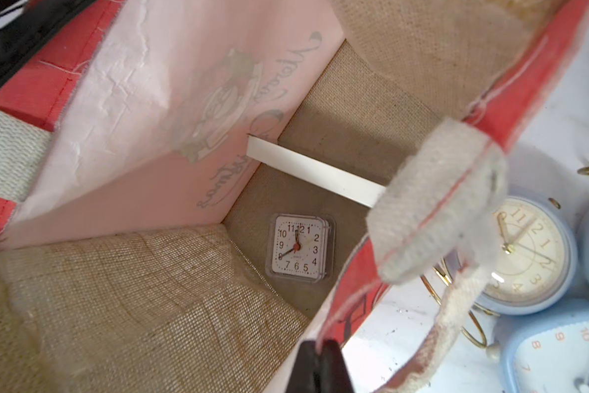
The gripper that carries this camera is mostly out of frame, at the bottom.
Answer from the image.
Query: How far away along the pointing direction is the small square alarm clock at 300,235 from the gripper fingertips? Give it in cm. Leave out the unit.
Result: 19.3
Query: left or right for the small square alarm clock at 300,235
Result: left
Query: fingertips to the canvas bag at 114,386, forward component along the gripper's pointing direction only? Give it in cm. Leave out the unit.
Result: 4.4
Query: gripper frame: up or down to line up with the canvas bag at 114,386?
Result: down
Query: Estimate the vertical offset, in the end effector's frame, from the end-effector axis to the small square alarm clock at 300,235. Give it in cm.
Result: 10.1 down
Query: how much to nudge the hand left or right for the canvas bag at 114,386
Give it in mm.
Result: 105 to the left
